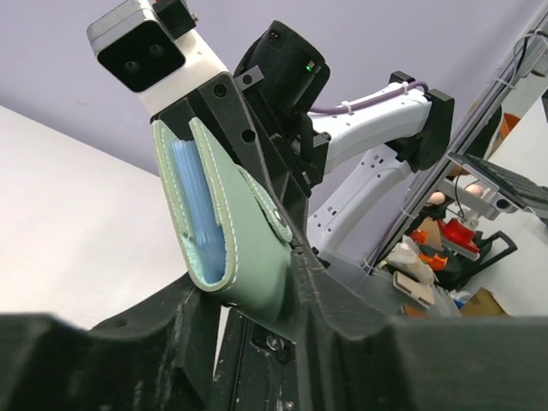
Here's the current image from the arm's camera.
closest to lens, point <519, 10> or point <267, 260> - point <267, 260>
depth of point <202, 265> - 11 cm
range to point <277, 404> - 47 cm
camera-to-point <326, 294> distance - 9 cm
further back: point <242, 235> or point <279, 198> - point <279, 198>
